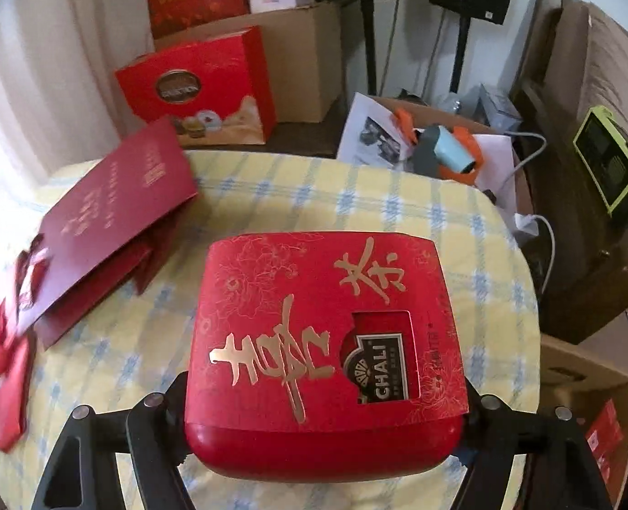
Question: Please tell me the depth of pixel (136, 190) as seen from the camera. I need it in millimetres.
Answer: 144 mm

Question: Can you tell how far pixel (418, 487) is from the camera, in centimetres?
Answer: 7.9 cm

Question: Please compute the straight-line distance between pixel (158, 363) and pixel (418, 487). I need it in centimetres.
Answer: 13.6 cm

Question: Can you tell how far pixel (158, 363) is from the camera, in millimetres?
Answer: 119 mm

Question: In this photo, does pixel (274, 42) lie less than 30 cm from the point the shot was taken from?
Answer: no

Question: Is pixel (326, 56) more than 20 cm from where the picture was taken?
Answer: yes

